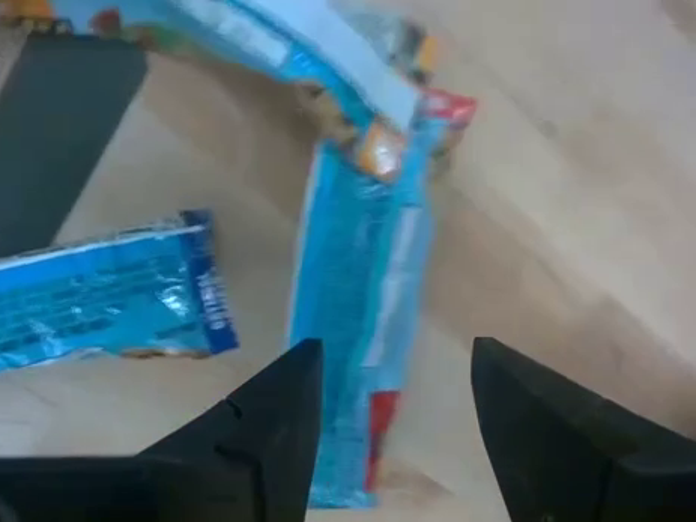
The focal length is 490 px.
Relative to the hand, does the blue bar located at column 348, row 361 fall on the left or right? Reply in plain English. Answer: From what I can see, left.
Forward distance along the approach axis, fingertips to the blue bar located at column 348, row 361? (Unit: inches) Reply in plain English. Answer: 0.8 inches.
